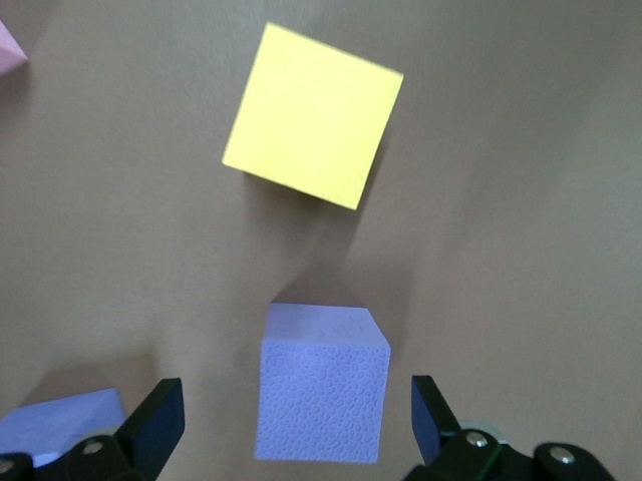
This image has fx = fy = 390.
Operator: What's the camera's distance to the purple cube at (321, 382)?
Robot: Close to 6.8 inches.
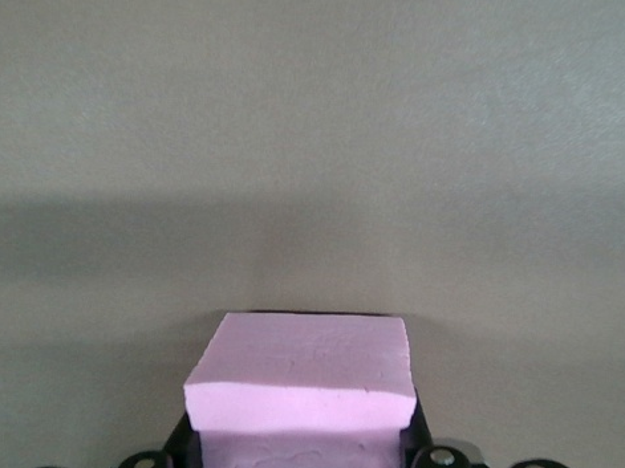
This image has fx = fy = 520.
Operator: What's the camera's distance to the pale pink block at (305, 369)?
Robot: Close to 5.3 inches.
